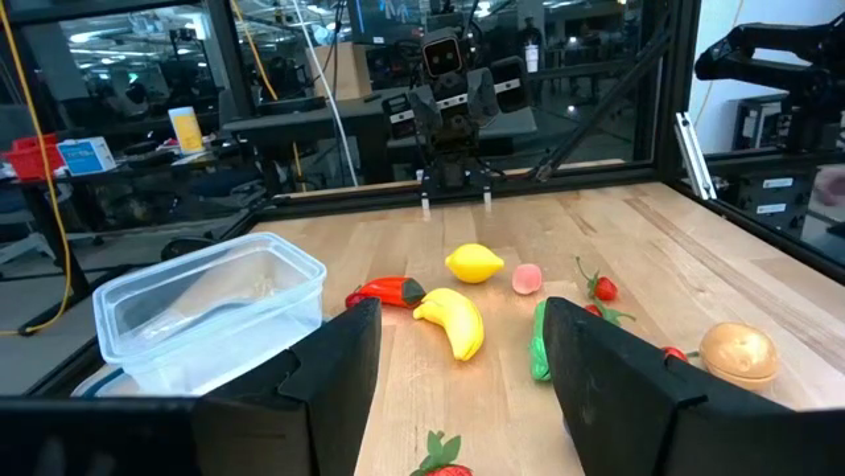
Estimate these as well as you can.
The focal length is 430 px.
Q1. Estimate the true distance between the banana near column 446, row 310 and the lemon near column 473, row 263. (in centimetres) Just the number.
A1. 9.0

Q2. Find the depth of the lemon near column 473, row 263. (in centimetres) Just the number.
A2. 46.2

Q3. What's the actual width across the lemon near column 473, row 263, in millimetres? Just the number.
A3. 46

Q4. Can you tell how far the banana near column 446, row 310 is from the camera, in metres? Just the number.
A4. 0.387

